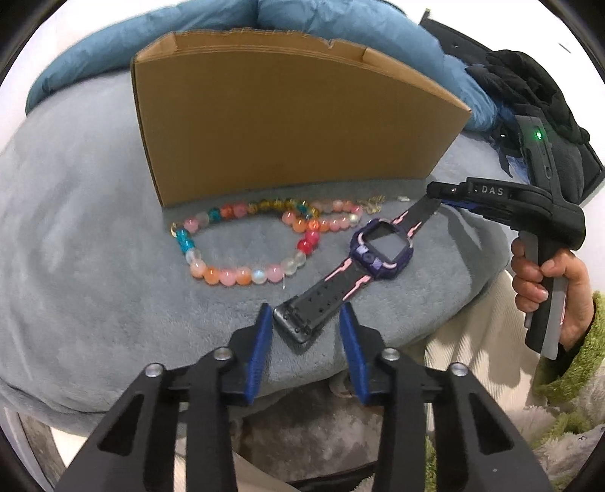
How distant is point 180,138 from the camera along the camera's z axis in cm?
11.2

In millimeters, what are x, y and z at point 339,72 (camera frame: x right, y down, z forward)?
(22, -109, 106)

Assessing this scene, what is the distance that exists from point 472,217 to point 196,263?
0.306 metres

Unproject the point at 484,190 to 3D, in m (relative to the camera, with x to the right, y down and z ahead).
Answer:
(0.168, -0.059, 0.160)

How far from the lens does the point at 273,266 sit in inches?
5.70

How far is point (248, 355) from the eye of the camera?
7.9cm

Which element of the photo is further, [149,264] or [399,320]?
[399,320]

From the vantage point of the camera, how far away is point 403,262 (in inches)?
6.34

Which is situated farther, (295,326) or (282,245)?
(282,245)

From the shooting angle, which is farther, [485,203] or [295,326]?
[485,203]

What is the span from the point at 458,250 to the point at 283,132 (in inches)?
7.68

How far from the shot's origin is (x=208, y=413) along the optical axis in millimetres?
51

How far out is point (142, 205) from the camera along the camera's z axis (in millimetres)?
148

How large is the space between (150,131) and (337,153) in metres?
0.138

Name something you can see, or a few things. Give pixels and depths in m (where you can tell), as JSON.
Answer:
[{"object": "grey blanket", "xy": [95, 242]}, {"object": "purple watch", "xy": [381, 247], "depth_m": 0.165}, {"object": "coloured bead bracelet", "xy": [241, 274]}, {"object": "blue duvet", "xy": [340, 23]}, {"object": "cardboard box", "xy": [287, 124], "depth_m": 0.134}]

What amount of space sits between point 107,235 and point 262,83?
148 millimetres

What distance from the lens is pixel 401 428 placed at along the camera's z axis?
0.145 ft

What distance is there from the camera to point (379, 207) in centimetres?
19.9
